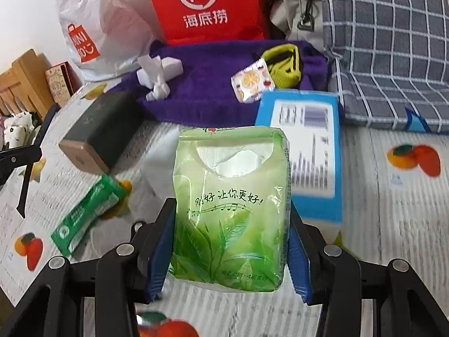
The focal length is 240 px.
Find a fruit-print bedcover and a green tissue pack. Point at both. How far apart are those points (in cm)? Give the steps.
Fruit-print bedcover: pixel (418, 228), depth ≈ 17.7 cm
Green tissue pack: pixel (232, 209), depth ≈ 9.6 cm
Difference in the image plane ≈ 20.3 cm
Depth difference = 17.7 − 9.6 = 8.1 cm
Total distance = √(difference in the image plane² + depth difference²) = √(20.3² + 8.1²) = 21.9 cm
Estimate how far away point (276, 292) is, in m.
0.18
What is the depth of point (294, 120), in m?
0.23
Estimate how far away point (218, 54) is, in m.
0.47
